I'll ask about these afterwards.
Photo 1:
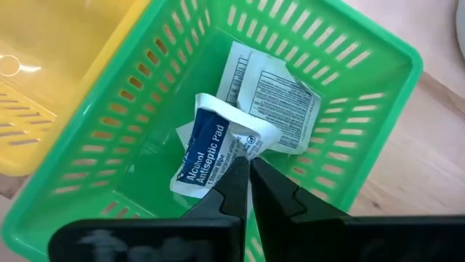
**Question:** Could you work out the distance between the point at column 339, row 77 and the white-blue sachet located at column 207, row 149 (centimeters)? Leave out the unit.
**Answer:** 8.8

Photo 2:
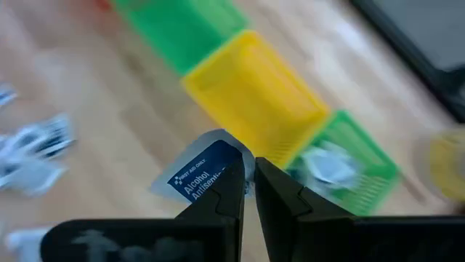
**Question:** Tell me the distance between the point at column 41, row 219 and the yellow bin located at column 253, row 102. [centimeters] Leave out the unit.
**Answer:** 29.9

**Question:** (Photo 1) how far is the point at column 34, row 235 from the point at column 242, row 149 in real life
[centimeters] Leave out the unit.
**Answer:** 9.1

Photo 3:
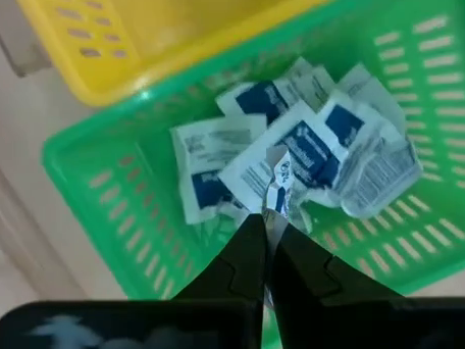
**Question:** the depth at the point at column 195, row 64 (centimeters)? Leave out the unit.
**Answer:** 10.5

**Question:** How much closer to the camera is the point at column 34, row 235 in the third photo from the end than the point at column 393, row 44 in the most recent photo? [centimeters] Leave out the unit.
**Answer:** 5.2

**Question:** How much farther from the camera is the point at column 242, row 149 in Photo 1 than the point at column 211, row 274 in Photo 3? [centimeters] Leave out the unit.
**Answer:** 5.2

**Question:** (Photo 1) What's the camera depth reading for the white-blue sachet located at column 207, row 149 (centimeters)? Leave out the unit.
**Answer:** 11.9

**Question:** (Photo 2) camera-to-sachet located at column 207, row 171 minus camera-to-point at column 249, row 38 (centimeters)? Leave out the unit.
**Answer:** -19.8

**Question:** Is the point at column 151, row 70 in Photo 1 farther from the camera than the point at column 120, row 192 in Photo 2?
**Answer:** no

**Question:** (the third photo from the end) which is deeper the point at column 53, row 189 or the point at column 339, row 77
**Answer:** point at column 339, row 77

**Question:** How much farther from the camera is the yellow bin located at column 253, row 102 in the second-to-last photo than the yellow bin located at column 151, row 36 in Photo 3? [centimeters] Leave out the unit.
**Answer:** 18.5

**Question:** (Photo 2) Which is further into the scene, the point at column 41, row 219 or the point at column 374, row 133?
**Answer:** point at column 374, row 133

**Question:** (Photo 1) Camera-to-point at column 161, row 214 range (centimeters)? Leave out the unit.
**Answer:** 14.7

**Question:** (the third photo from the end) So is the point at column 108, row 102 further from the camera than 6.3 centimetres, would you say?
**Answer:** yes

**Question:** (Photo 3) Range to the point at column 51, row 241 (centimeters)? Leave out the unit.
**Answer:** 18.0

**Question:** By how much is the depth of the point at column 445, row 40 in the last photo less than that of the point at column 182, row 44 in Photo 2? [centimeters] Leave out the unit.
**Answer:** 22.1

